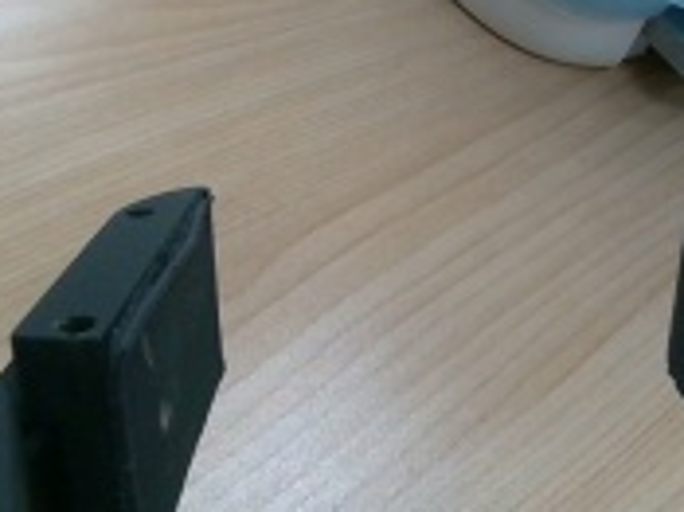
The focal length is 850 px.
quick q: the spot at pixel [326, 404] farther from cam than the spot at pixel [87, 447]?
Yes

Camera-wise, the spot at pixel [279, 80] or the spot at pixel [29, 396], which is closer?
The spot at pixel [29, 396]

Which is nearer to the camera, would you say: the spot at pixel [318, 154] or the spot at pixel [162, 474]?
The spot at pixel [162, 474]

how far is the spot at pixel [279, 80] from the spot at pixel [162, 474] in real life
About 20.1cm

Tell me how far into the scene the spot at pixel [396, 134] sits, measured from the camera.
About 26.6cm

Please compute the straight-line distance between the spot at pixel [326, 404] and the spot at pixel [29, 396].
About 13.1cm

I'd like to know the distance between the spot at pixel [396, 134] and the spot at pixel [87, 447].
About 19.9cm

